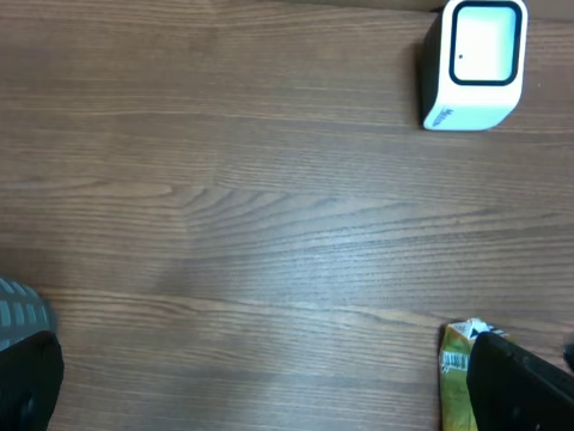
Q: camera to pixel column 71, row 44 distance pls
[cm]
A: I'd estimate 46.0 cm.
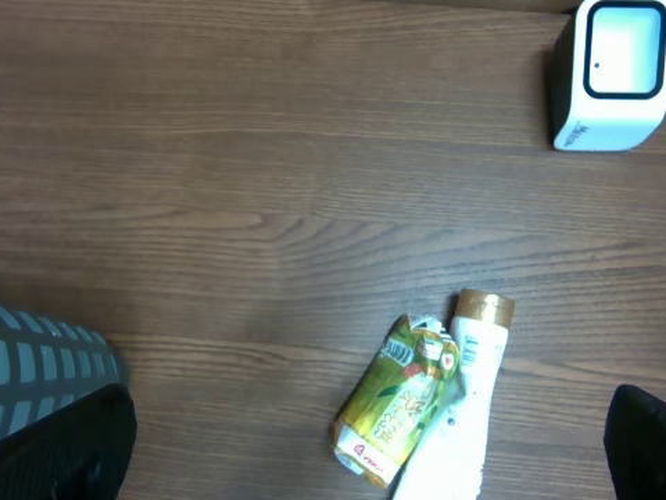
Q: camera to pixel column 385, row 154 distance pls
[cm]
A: I'd estimate 45.4 cm.
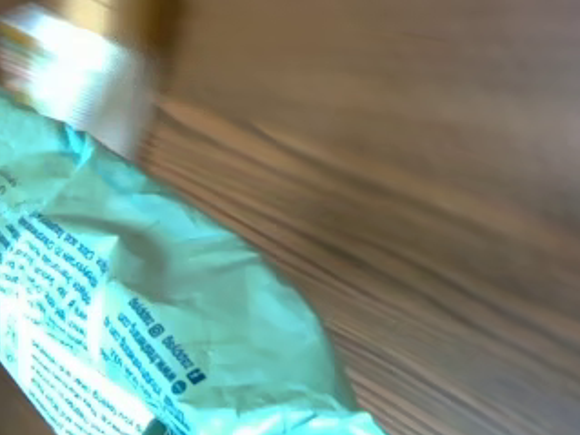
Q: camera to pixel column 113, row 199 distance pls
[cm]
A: I'd estimate 10.8 cm.
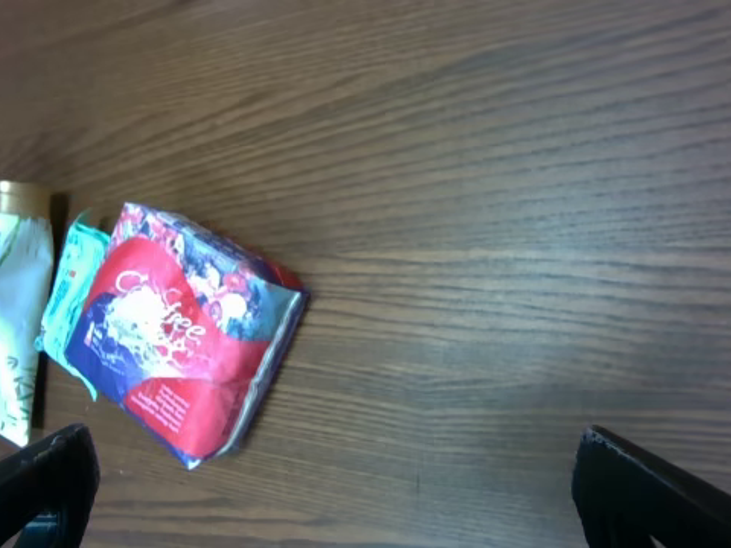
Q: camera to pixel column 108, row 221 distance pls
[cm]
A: I'd estimate 39.2 cm.
